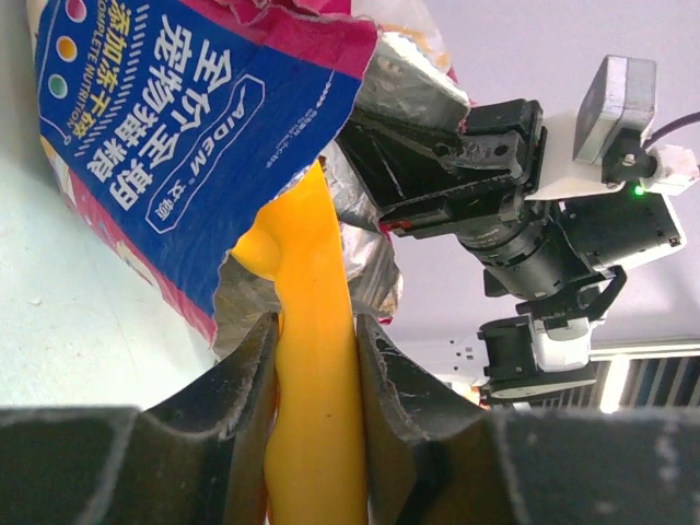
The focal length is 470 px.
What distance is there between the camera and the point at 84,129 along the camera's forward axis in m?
0.218

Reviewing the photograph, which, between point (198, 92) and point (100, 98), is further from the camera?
point (100, 98)

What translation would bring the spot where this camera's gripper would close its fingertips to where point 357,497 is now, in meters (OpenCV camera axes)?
(0.011, 0.034, -0.046)

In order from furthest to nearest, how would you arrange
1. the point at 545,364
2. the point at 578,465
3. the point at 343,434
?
the point at 545,364
the point at 343,434
the point at 578,465

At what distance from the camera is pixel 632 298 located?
96.5cm

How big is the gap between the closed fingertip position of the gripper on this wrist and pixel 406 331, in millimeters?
850

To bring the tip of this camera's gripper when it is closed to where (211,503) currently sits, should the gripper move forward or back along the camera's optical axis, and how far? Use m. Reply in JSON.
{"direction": "back", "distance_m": 0.093}

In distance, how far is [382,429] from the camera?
78 millimetres

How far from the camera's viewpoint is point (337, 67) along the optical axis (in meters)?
0.160

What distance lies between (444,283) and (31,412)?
92.6 cm

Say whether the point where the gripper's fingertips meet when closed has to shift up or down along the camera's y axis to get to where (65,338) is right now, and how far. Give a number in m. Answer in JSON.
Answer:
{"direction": "down", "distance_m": 0.029}

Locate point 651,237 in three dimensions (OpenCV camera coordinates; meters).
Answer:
(0.185, -0.015, 0.296)

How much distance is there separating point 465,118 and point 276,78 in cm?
14.2

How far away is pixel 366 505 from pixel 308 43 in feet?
0.483

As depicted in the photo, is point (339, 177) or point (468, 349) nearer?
point (339, 177)

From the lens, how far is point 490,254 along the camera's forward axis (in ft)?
1.046

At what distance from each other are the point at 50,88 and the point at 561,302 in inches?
13.99

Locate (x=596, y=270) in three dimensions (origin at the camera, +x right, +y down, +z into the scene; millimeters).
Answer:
(169, 6, 328)

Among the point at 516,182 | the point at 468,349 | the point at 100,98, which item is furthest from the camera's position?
the point at 468,349

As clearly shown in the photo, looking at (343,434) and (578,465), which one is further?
(343,434)

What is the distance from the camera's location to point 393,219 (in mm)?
311

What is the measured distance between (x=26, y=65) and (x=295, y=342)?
26.3cm

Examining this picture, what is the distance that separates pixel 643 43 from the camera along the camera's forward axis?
73.4 cm

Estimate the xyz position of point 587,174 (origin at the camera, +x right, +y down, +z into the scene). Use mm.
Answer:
(124, -46, 250)

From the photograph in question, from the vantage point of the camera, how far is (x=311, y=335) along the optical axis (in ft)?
0.418

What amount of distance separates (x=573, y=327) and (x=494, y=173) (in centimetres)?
17.4

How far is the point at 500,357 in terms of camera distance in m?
0.601
